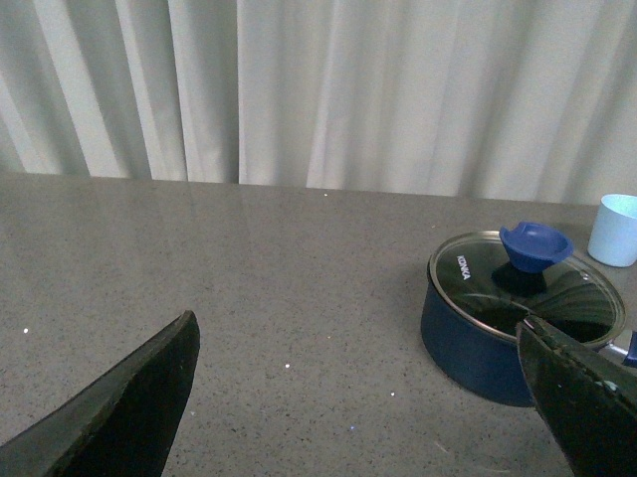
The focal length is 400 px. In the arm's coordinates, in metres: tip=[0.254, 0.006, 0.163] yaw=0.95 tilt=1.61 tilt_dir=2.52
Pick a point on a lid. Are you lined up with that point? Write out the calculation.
Lid: pixel (474, 275)
Spot straight below the gripper: below the image
Error right in the image ≈ 0.145 m
Error up in the image ≈ 0.236 m
Image right, in the arm's axes = (cos(yaw), sin(yaw)) = (cos(0.95), sin(0.95)) = (0.582, 0.813)
Image up, in the arm's axes = (-sin(yaw), cos(yaw)) = (-0.813, 0.582)
Move = error right × image right + error up × image up = 0.145 × (0.582, 0.813) + 0.236 × (-0.813, 0.582) = (-0.107, 0.255) m
New position = tip + move = (0.254, 0.006) + (-0.107, 0.255) = (0.147, 0.261) m
Distance to move = √((-0.107)² + 0.255²) = 0.277 m
Lined up (within 0.02 m)? 0.277 ≥ 0.02, so no
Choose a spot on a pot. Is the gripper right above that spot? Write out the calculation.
Pot: pixel (463, 305)
Spot straight below the gripper: below the image
Error right in the image ≈ 0.121 m
Error up in the image ≈ 0.195 m
Image right, in the arm's axes = (cos(yaw), sin(yaw)) = (cos(0.95), sin(0.95)) = (0.582, 0.813)
Image up, in the arm's axes = (-sin(yaw), cos(yaw)) = (-0.813, 0.582)
Move = error right × image right + error up × image up = 0.121 × (0.582, 0.813) + 0.195 × (-0.813, 0.582) = (-0.088, 0.212) m
New position = tip + move = (0.254, 0.006) + (-0.088, 0.212) = (0.166, 0.218) m
Distance to move = √((-0.088)² + 0.212²) = 0.230 m
Lined up (within 0.02 m)? 0.230 ≥ 0.02, so no
